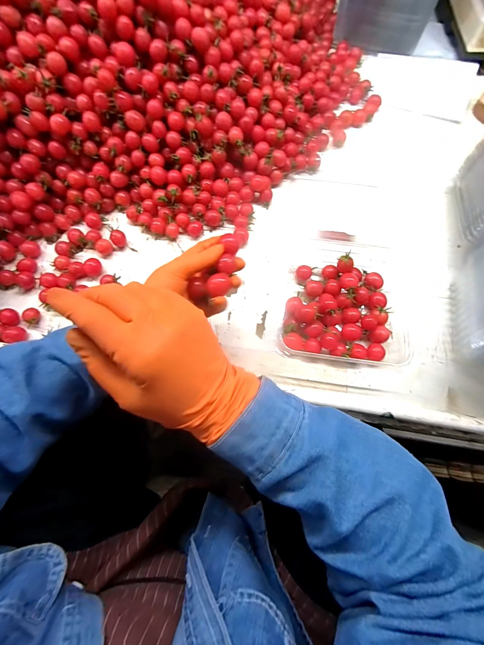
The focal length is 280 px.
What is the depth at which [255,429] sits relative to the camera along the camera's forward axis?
0.642ft

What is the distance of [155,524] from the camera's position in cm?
34.4

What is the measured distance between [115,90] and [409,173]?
1.630 feet

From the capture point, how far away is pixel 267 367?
39.2 centimetres

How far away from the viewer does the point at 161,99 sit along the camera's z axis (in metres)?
0.420

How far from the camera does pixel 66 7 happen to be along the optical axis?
0.361 m

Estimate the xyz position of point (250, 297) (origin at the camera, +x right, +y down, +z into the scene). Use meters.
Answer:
(0.013, -0.038, 0.427)

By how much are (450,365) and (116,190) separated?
576 mm

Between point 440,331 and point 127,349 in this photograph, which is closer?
point 127,349

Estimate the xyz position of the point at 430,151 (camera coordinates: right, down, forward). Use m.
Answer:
(0.348, -0.315, 0.513)

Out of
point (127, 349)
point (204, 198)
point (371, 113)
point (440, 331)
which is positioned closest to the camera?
point (127, 349)

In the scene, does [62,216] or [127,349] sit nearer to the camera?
[127,349]

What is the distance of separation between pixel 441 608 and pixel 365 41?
89.4 cm

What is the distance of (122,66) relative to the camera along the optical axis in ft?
1.291

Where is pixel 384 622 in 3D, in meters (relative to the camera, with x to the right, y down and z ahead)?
(0.090, 0.190, 0.176)

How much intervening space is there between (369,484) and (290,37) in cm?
71.5

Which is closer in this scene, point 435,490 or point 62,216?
point 435,490

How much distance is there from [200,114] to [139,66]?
10.1 cm

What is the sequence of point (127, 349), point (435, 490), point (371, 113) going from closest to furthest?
1. point (127, 349)
2. point (435, 490)
3. point (371, 113)

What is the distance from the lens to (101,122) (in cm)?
41.5

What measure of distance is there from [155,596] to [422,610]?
0.242 m

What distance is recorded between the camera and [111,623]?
0.214 metres

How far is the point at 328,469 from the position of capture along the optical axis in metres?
0.194
